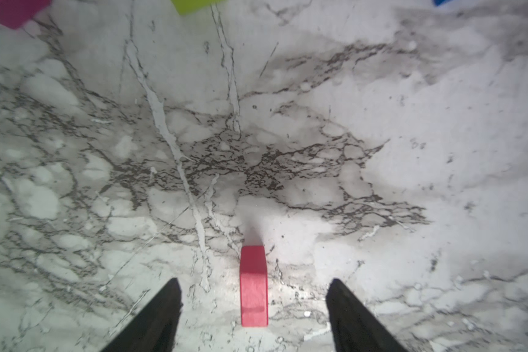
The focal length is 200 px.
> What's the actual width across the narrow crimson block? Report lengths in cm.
Approximately 1.4 cm.
